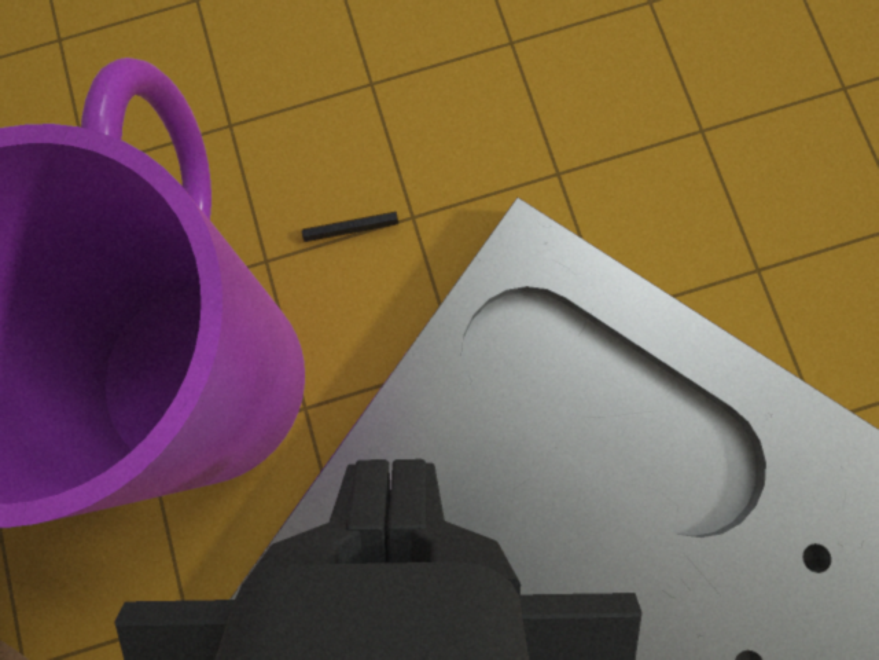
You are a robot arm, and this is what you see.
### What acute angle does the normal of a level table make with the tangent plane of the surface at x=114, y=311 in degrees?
3°

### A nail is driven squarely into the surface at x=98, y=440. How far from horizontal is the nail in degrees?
3°

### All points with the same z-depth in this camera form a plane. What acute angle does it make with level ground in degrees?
11°

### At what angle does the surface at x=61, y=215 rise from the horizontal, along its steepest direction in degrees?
87°

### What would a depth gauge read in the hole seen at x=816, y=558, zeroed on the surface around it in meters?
0.013 m

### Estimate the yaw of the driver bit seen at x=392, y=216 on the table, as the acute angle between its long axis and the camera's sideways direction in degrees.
11°

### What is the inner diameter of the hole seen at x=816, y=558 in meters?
0.009 m

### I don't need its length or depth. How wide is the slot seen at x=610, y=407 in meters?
0.048 m

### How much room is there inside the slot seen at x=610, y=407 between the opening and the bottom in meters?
0.008 m

